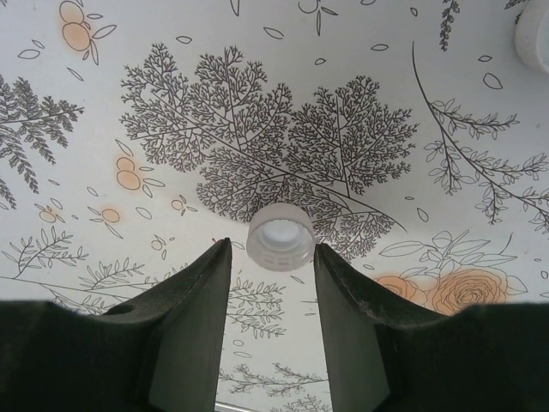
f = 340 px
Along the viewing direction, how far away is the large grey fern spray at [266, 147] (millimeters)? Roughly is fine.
142mm

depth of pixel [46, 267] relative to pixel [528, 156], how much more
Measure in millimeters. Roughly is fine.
52mm

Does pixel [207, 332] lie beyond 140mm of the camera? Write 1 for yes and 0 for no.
0

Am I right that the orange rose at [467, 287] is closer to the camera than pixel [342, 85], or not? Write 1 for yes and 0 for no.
0

